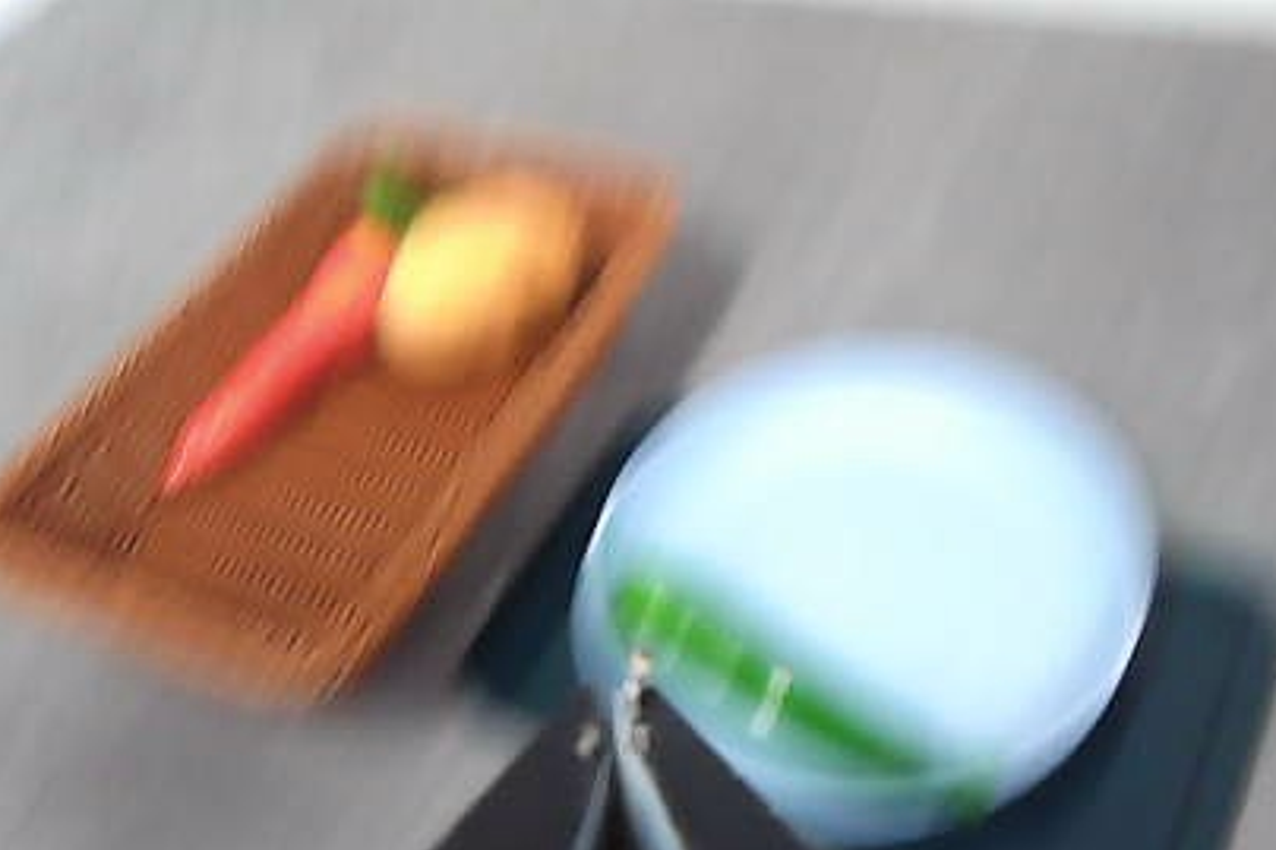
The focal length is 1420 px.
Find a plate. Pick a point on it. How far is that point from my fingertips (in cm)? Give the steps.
Where the fingertips would meet: pixel (627, 789), depth ≈ 12.3 cm
Plate: pixel (908, 516), depth ≈ 54.1 cm
Ahead = object depth − fingertip depth = 54.1 − 12.3 = 41.8 cm
Right of the fingertips ≈ 11.0 cm
Down from the fingertips ≈ -0.3 cm
Straight-line distance = √(ahead² + right² + down²) = √(41.8² + 11.0² + (-0.3)²) = 43.2 cm
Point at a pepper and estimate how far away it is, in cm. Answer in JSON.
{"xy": [797, 690], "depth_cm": 49.3}
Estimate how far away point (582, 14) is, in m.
0.84
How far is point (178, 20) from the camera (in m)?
0.92
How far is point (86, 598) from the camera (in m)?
0.51
